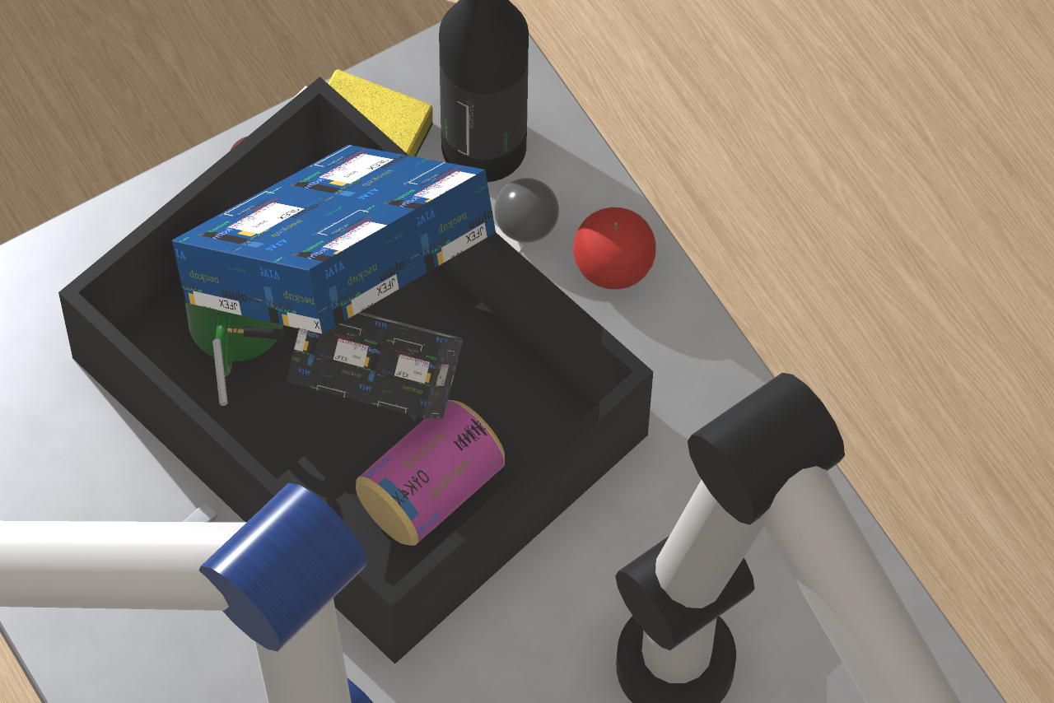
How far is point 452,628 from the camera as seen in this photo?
10.213 ft

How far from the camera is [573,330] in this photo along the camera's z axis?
10.268 feet

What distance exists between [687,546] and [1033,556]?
1111 mm

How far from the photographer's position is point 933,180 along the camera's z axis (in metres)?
4.025

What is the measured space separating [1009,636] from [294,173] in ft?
3.156

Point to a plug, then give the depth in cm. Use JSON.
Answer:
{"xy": [259, 332], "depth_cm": 313.5}

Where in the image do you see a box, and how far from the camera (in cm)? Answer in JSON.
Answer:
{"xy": [334, 238], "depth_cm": 301.7}

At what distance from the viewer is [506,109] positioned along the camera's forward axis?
320.9cm

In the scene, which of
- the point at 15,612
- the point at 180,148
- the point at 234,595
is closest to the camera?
the point at 234,595

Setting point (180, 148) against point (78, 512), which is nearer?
point (78, 512)

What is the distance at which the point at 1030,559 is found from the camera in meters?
3.821

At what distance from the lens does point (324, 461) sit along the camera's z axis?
125.12 inches

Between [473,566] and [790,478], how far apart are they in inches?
21.85

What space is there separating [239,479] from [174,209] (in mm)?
245

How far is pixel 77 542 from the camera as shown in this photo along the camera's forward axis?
8.673 feet

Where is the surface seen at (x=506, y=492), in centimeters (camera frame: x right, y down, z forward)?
(-1.6, 11.5, 303.7)

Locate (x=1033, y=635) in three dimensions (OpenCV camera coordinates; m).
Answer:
(0.512, 0.287, 3.782)

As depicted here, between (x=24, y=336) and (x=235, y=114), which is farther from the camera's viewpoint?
(x=235, y=114)

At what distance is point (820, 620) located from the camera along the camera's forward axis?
259.8cm
